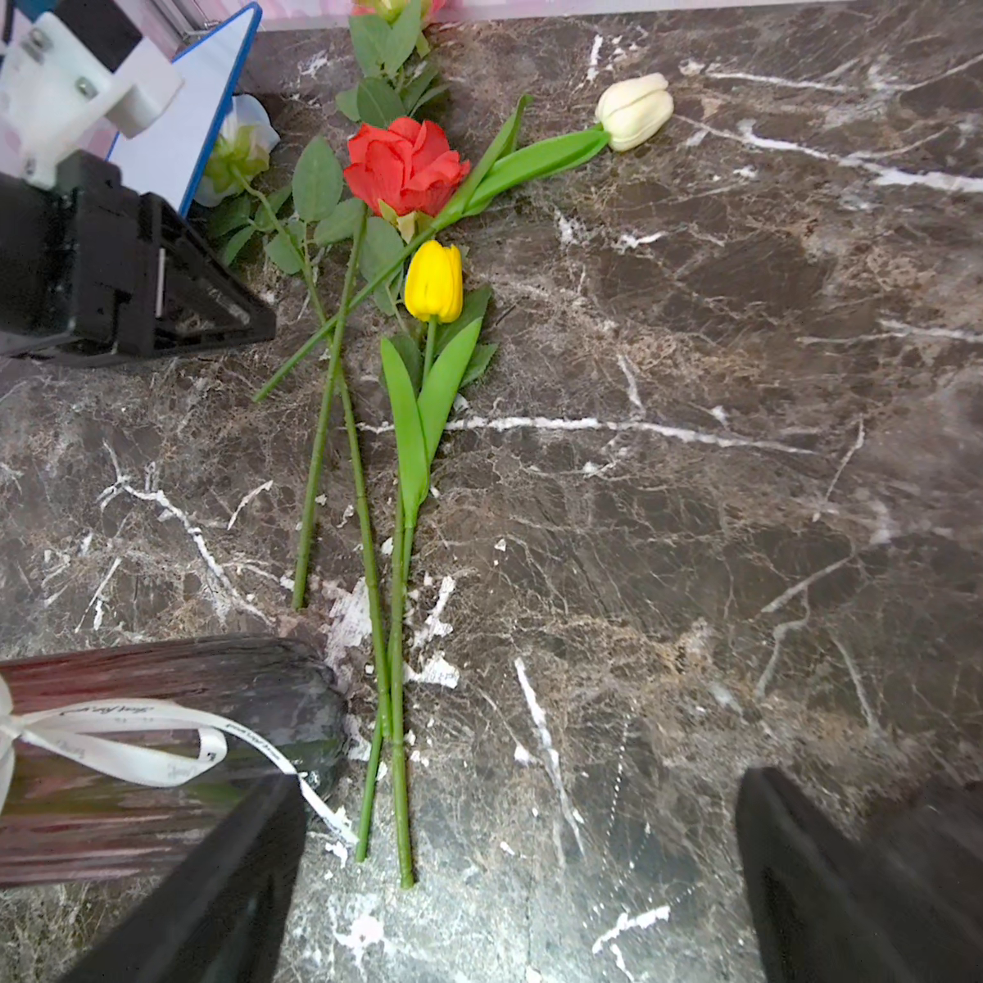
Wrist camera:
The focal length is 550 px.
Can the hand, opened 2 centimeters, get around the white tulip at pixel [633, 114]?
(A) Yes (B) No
(B)
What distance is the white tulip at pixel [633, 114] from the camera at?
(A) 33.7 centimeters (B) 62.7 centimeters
(A)
